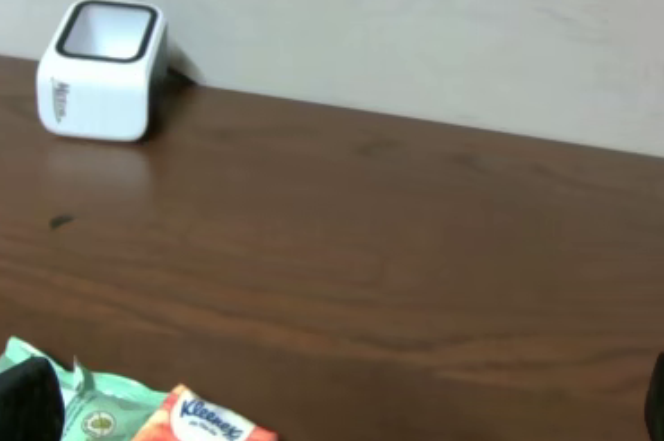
Which horizontal side of the pale teal foil packet does the robot's hand occupy in the photo?
right
If the gripper were moved 20 cm forward, would its fingertips pass beyond the pale teal foil packet? Yes or no?
Yes
